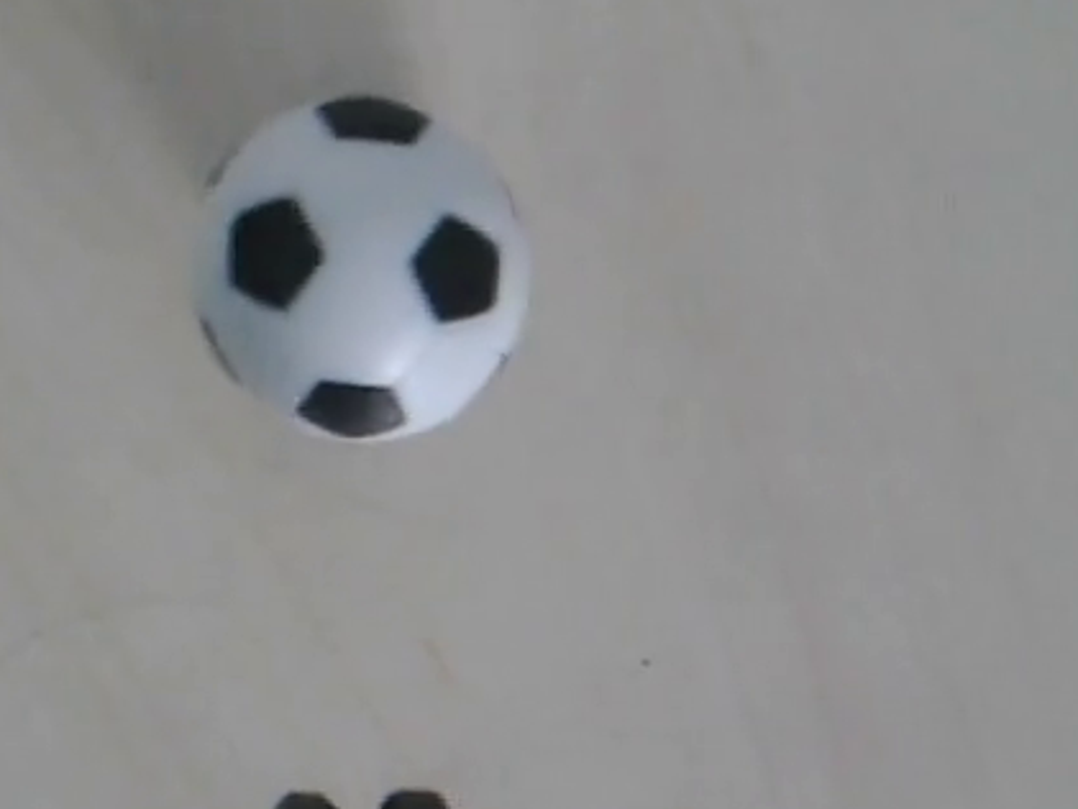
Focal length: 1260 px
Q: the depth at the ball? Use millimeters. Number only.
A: 116
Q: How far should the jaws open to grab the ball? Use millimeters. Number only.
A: 32
